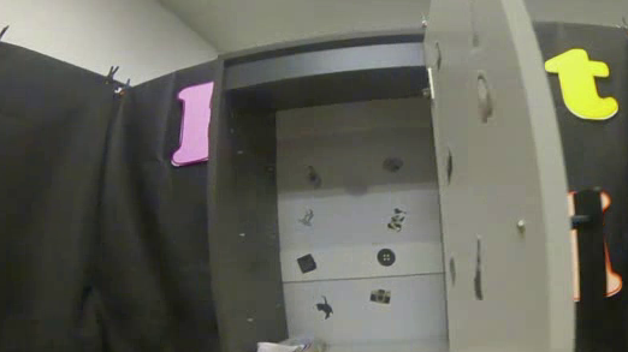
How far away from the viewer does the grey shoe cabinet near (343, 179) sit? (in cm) 20.2
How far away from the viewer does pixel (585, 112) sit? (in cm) 19.4
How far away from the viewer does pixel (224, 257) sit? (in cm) 14.0
